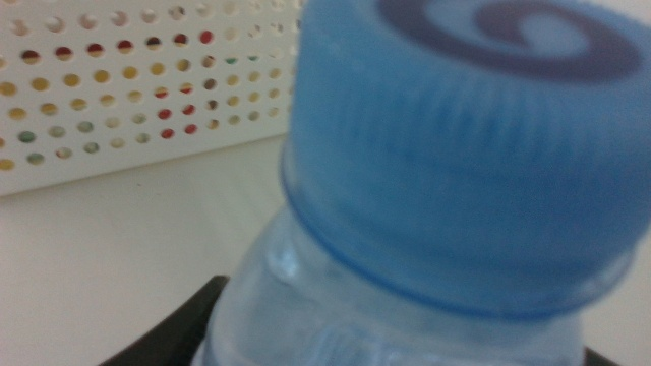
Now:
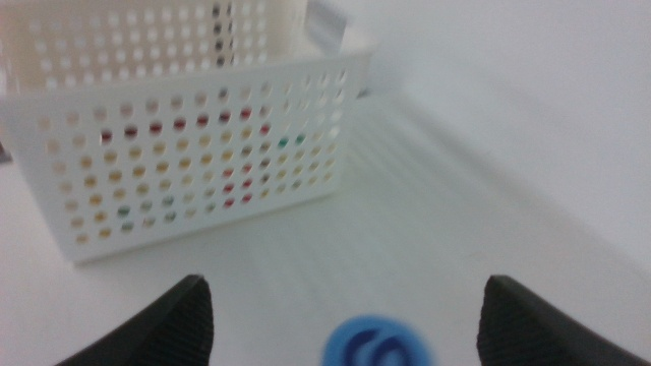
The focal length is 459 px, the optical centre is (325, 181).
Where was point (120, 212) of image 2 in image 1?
[22, 138]
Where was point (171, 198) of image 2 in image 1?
[89, 123]
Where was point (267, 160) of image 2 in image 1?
[213, 80]
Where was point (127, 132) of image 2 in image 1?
[18, 30]
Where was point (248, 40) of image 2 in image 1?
out of view
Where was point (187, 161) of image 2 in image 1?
[104, 73]
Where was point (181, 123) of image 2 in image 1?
[89, 21]
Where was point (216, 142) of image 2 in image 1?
[140, 50]
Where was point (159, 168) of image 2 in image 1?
[66, 81]
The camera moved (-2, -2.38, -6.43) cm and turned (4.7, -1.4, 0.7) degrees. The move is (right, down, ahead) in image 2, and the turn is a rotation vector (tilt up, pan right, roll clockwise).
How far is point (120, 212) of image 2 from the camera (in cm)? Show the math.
Same point in image 1: (22, 138)
Lens distortion: small
With the camera's turn undone = (22, 138) rotated by (-4.7, 1.4, -0.7) degrees = (39, 180)
Shift in x = 39 - 120 = -81 px
Pixels from centre = 39 - 325 = -286 px
Depth = (focal length * move right - pixels from centre * move ahead) / shift = (459 * (-2) - (-286) * (-6.43)) / (-81) = (-918 - 1838.98) / (-81) = -2756.98 / (-81) = 34.0 cm
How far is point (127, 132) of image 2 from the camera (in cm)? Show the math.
Same point in image 1: (18, 30)
Lens distortion: small
With the camera's turn undone = (18, 30) rotated by (-4.7, 1.4, -0.7) degrees = (39, 76)
Shift in x = 39 - 127 = -88 px
Pixels from centre = 39 - 325 = -286 px
Depth = (focal length * move right - pixels from centre * move ahead) / shift = (459 * (-2) - (-286) * (-6.43)) / (-88) = (-918 - 1838.98) / (-88) = -2756.98 / (-88) = 31.3 cm
